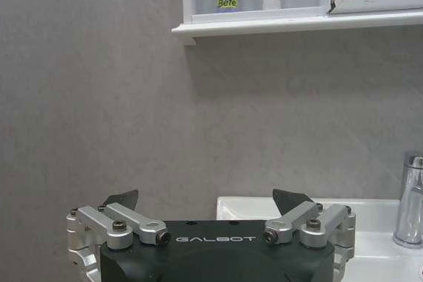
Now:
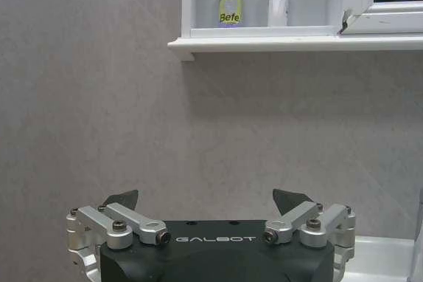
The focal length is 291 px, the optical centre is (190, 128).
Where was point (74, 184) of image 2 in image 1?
[90, 164]
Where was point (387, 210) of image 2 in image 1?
[378, 175]
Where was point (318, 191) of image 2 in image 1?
[315, 161]
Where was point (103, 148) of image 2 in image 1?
[115, 130]
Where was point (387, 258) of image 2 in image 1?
[377, 216]
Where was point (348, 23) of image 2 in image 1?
[336, 4]
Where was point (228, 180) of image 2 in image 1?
[232, 154]
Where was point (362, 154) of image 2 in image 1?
[353, 125]
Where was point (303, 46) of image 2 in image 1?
[296, 26]
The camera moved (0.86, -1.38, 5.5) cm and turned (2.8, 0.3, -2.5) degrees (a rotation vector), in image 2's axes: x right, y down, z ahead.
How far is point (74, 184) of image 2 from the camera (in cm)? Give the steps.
In image 1: (90, 164)
Lens distortion: small
Without the rotation = (90, 164) rotated by (-2.8, -0.3, 2.5) degrees = (86, 174)
Disparity in x = 86 − 74 = 12 px
Pixels from centre = 86 − 190 = -104 px
Depth = (focal length × move right − pixels from centre × move ahead) ÷ disparity = (291 × 0.86 − (-104) × 5.5) ÷ 12 = (250.26 − (-572)) ÷ 12 = 822.26 ÷ 12 = 68.5 cm
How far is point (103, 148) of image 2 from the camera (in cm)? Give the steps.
In image 1: (115, 130)
Lens distortion: small
Without the rotation = (115, 130) rotated by (-2.8, -0.3, 2.5) degrees = (113, 141)
Disparity in x = 113 − 103 = 10 px
Pixels from centre = 113 − 190 = -77 px
Depth = (focal length × move right − pixels from centre × move ahead) ÷ disparity = (291 × 0.86 − (-77) × 5.5) ÷ 10 = (250.26 − (-423.5)) ÷ 10 = 673.76 ÷ 10 = 67.4 cm
